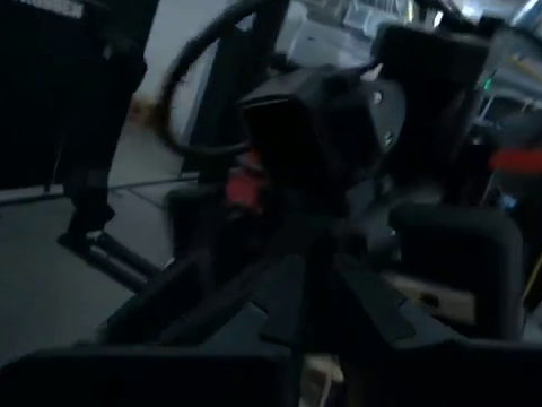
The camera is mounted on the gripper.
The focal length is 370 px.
Input: How far back from the lens is the surface at <376, 302>?
Output: 7.3 centimetres
Input: Check whether the surface at <101, 230> lies at a greater depth than the surface at <206, 214>. (yes/no)
Output: yes
Input: At what distance from the camera does the surface at <61, 172> appear?
Output: 275.9 centimetres
Input: I'd like to know how much farther the surface at <42, 83> is than the surface at <536, 239> from where the camera is.
Output: 142.1 centimetres
Input: The surface at <478, 69> — depth?
Output: 17.8 centimetres
